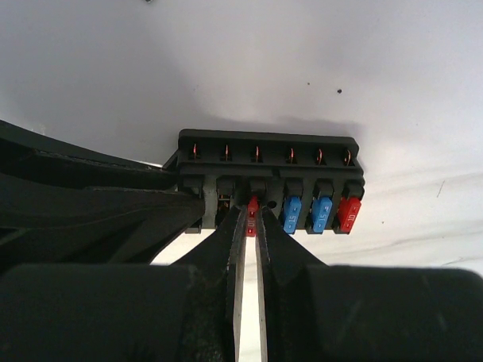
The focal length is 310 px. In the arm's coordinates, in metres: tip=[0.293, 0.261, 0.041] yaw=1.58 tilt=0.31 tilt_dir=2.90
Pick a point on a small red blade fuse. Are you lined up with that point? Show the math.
Small red blade fuse: pixel (252, 207)
Where the gripper would land: (241, 173)
Offset right in the image ≈ 0.004 m
Offset up in the image ≈ 0.005 m, after correcting for the viewing angle (in raw pixels, the point is below the landing spot)
Image right, in the arm's axes = (cos(yaw), sin(yaw)) = (cos(1.58), sin(1.58)) = (-0.009, 1.000)
Image up, in the arm's axes = (-sin(yaw), cos(yaw)) = (-1.000, -0.009)
Move = offset right · image right + offset up · image up = 0.004 · (-0.009, 1.000) + 0.005 · (-1.000, -0.009) = (-0.005, 0.004) m
New position = tip + move = (0.293, 0.261) + (-0.005, 0.004) = (0.288, 0.265) m
Length of the move = √((-0.005)² + 0.004²) = 0.006 m
Lined up (within 0.02 m)? 0.006 < 0.02, so yes
